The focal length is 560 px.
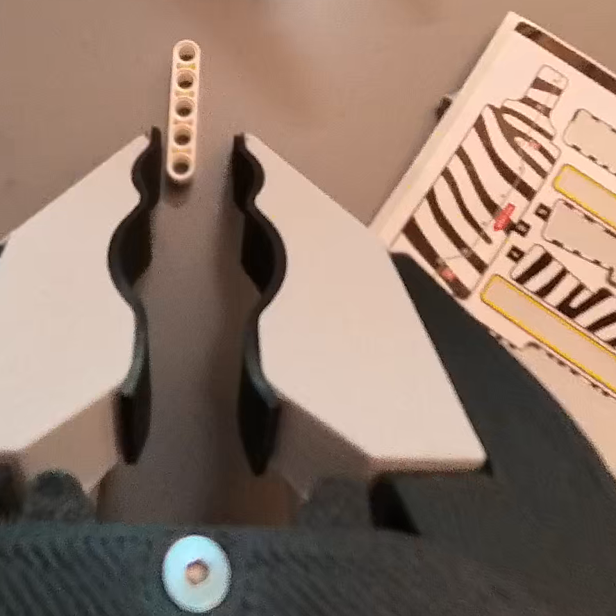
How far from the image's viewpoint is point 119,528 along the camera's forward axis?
56 mm

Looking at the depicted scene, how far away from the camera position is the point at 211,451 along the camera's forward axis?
0.150 m

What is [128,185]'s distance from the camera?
0.102 meters

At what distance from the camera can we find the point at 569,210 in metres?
0.164

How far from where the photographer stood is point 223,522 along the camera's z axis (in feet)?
0.495

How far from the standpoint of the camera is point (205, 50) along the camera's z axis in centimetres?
14.7

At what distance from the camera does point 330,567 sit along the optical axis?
0.190 ft

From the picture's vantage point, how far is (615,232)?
166 millimetres

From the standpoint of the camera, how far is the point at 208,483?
0.150 metres
